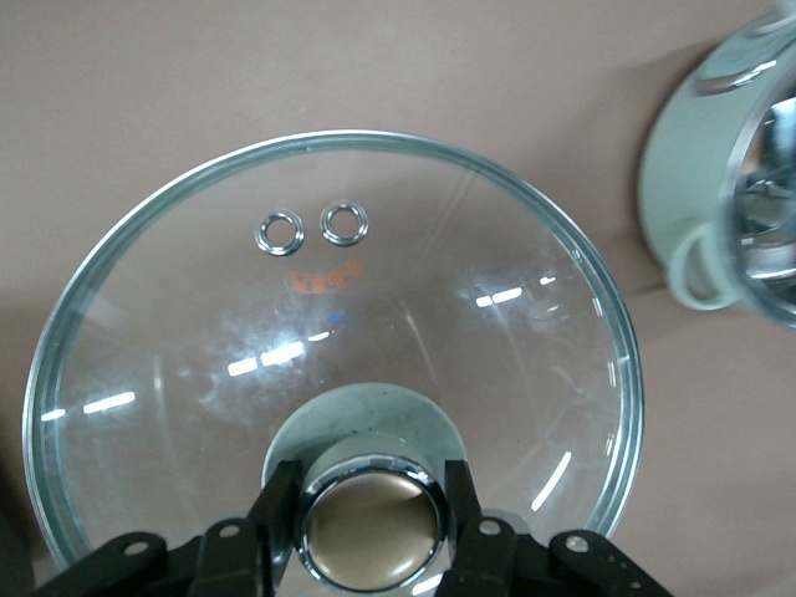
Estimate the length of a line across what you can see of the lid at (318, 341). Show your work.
Real span ≈ 23.8 cm
Opposite edges: (36, 355), (631, 327)
Span in pixels = √((631 - 36)² + (355 - 327)²) = 596 px
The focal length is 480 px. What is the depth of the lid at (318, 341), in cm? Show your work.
Distance = focal length · real span / span in pixels = 480 · 23.8 / 596 = 19.2 cm
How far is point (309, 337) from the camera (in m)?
0.21
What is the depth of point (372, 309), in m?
0.22
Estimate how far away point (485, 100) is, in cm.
42.5
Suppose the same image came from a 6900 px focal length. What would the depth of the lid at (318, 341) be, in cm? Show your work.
Distance = focal length · real span / span in pixels = 6900 · 23.8 / 596 = 275.5 cm
